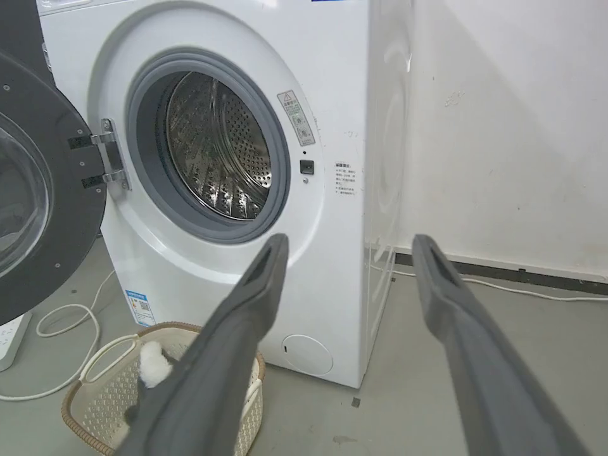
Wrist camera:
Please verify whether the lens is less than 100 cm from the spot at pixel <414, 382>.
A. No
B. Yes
B
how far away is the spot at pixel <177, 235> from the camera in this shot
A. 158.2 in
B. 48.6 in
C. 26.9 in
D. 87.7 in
C
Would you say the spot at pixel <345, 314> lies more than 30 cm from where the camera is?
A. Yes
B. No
A
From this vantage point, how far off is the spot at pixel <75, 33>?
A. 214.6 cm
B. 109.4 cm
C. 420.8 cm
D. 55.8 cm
D
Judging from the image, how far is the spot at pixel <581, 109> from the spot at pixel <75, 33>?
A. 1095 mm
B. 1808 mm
A
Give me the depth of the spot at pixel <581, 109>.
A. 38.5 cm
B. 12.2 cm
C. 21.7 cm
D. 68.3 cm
D
